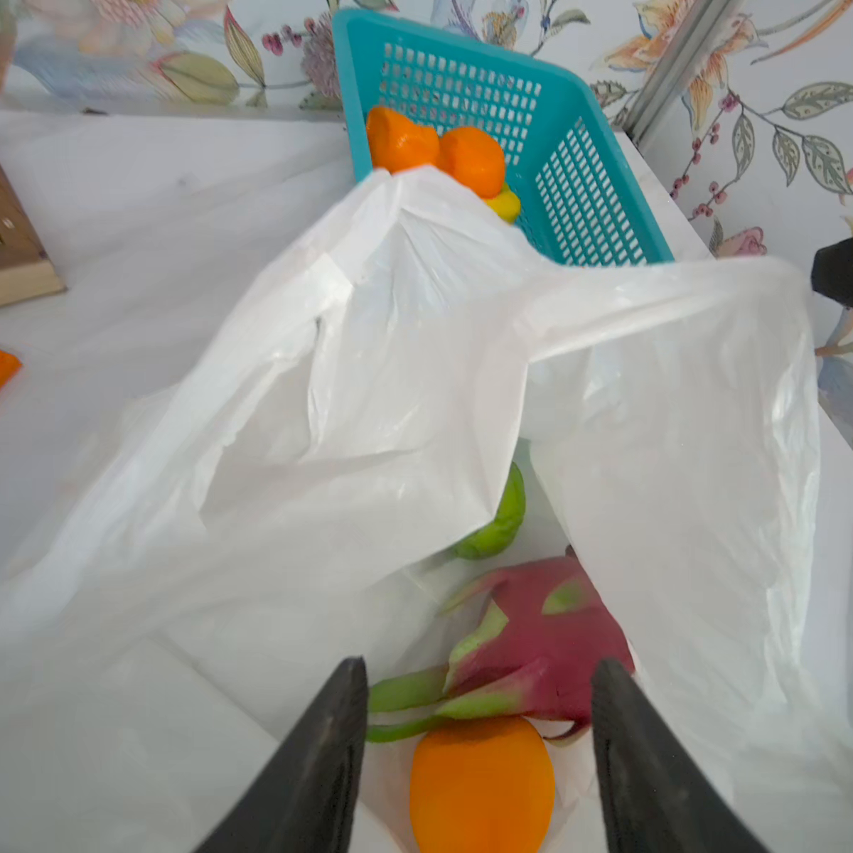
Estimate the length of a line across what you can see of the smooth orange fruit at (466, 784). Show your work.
True size ≈ 7.0 cm
Edges: (410, 784), (554, 784)
Apparent size = 554 - 410 = 144 px
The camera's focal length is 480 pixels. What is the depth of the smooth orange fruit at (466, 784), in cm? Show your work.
Depth = focal length · true size / apparent size = 480 · 7.0 / 144 = 23.3 cm
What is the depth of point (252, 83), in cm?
48.2
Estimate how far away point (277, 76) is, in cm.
48.7
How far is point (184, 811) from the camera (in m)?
0.234
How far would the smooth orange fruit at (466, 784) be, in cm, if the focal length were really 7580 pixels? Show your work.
Depth = focal length · true size / apparent size = 7580 · 7.0 / 144 = 368.5 cm
